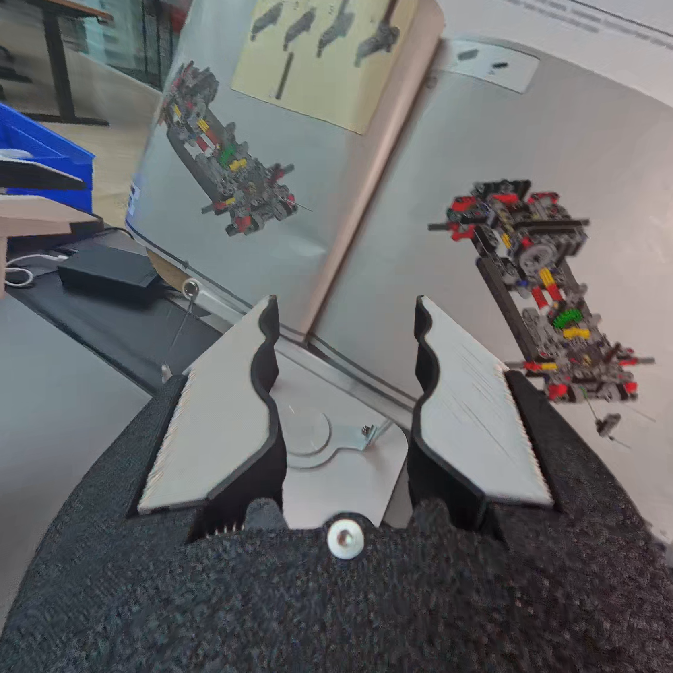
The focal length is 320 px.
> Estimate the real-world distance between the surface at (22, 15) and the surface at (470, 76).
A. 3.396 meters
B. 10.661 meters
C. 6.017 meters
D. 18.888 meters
C. 6.017 meters
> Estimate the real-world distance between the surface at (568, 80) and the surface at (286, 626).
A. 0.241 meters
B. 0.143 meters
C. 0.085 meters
A. 0.241 meters
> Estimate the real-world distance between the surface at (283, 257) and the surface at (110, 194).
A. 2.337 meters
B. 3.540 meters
A. 2.337 meters
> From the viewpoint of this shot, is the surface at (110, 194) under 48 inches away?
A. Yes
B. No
B. No
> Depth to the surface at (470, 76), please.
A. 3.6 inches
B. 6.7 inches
B. 6.7 inches
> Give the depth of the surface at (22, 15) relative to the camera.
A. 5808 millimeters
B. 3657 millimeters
B. 3657 millimeters
